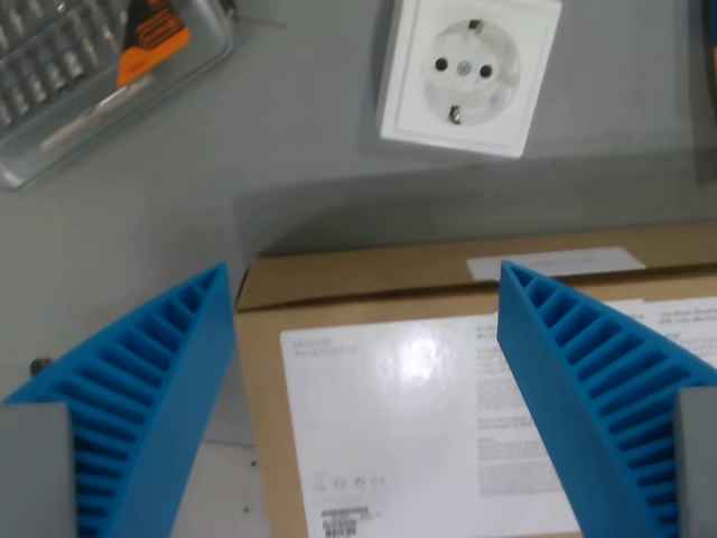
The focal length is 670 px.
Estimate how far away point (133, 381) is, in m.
0.109
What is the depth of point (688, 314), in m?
0.300
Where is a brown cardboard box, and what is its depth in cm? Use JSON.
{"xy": [411, 283], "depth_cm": 30.0}
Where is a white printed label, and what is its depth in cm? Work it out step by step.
Pixel: (613, 258)
Edge pixels: (470, 270), (635, 257)
Apparent span = sqrt((635 - 470)^2 + (270 - 257)^2) = 166 px
Real span: about 7.4 cm
Distance = focal length * real span / apparent span = 670 * 7.4 / 166 = 29.9 cm
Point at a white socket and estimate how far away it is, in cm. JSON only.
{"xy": [466, 61], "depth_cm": 28.2}
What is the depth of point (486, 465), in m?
0.332
